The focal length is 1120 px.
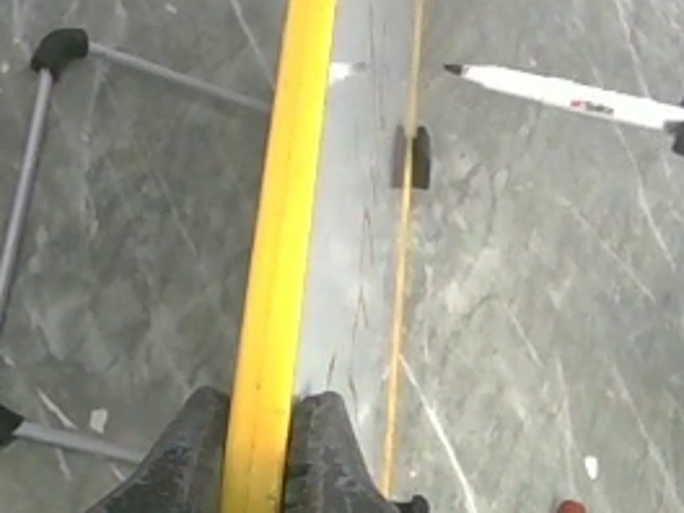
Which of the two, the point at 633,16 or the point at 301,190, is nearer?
the point at 301,190

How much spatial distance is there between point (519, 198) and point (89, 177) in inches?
9.15

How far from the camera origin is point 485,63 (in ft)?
1.883

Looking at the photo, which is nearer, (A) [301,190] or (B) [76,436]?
(A) [301,190]

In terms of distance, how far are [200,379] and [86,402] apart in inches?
1.82

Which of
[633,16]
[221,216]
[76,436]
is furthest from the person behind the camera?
[633,16]

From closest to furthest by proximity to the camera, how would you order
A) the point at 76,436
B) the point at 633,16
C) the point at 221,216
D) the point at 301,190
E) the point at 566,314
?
1. the point at 301,190
2. the point at 76,436
3. the point at 221,216
4. the point at 566,314
5. the point at 633,16

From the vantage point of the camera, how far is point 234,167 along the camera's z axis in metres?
0.442

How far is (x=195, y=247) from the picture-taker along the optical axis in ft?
1.369

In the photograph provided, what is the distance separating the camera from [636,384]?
1.812 ft

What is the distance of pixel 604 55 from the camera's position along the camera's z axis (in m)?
0.648

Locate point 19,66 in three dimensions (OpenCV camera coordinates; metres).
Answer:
(-0.115, -0.068, 0.397)

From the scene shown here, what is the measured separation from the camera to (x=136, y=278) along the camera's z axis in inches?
15.59

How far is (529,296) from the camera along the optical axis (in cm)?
52.8

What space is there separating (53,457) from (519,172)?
0.956 ft

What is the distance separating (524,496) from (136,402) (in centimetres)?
18.6

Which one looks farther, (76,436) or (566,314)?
(566,314)

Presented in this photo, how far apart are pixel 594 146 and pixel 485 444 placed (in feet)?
0.673

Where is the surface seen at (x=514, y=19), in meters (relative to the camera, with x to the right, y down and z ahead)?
(0.092, -0.127, 0.604)

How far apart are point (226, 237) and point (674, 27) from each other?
40.3cm

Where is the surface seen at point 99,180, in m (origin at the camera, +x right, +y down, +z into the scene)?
(-0.087, -0.027, 0.401)

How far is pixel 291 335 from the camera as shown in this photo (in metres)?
0.112

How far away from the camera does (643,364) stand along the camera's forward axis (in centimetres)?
56.2
